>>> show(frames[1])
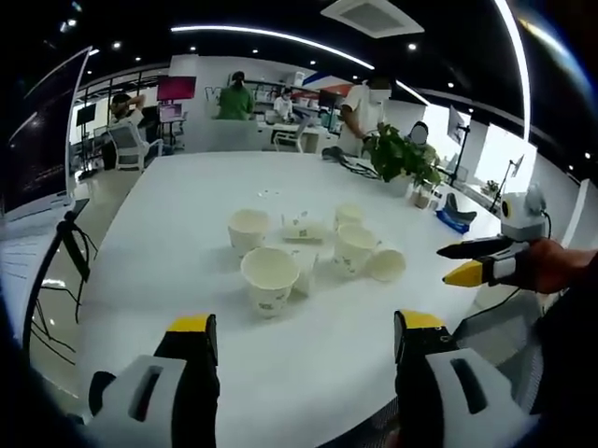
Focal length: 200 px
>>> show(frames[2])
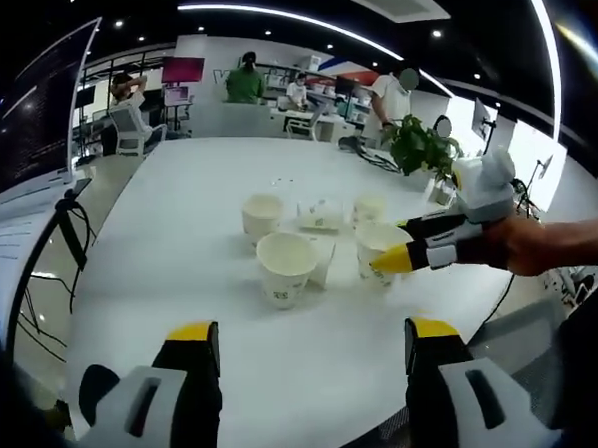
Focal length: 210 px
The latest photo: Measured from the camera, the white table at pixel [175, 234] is 35.2 cm away.
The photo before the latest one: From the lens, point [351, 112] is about 132.5 cm away.
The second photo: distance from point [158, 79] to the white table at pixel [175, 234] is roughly 451.5 cm
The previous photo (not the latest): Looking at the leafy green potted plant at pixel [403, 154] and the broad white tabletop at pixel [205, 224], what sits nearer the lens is the broad white tabletop.
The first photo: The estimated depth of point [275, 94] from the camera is 419.6 cm.
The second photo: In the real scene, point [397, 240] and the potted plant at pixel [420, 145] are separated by 63.2 cm, point to point.
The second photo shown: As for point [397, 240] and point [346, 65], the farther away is point [346, 65].
